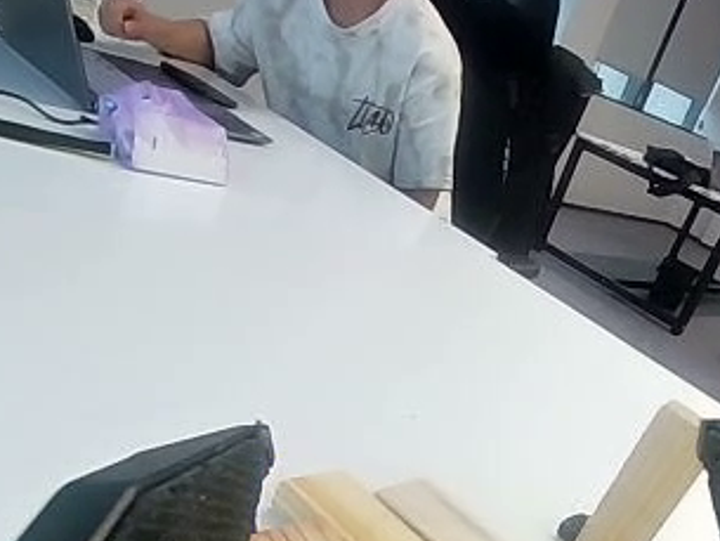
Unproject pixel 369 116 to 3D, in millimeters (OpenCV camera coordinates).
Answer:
(20, -237, 1197)

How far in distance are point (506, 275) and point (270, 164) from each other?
32.6 cm

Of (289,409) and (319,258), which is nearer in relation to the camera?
(289,409)

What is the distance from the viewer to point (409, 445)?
42.6 centimetres

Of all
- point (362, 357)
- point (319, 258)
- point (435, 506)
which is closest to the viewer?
point (435, 506)

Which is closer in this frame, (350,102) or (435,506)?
(435,506)

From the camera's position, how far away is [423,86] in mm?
1152

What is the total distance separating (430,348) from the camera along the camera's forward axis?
571 millimetres

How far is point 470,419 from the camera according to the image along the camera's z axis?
1.569 feet

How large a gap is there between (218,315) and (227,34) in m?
0.946

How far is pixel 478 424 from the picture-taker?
47.8 cm

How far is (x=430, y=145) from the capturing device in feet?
3.801

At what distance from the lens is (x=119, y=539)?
0.210ft

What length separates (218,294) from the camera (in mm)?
546

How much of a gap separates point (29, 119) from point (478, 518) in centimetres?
61.1

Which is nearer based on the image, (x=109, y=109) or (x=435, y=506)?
(x=435, y=506)

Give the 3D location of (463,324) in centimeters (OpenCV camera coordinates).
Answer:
(9.5, 4.9, 64.8)

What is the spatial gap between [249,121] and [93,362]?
751mm

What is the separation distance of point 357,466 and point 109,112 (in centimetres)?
52.2

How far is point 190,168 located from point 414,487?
488 millimetres

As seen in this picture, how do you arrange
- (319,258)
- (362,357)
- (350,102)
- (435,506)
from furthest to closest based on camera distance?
1. (350,102)
2. (319,258)
3. (362,357)
4. (435,506)

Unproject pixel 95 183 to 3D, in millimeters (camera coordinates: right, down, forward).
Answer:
(-223, -70, 678)

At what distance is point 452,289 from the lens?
72.2 centimetres
